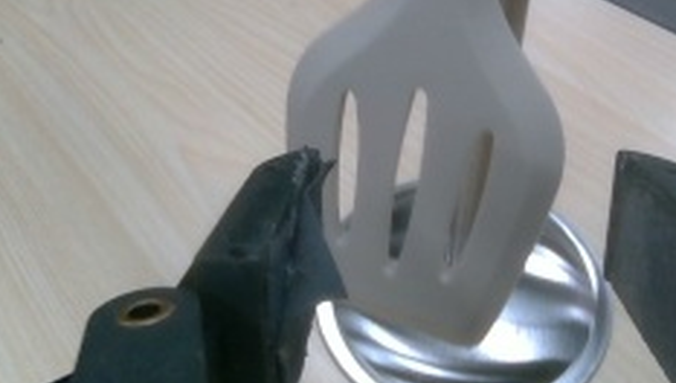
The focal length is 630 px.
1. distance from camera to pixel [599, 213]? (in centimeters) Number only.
34.1
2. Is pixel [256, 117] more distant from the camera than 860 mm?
no
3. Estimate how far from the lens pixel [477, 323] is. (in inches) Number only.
7.3
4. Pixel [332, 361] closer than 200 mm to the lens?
no
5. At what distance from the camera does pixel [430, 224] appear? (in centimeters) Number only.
17.7
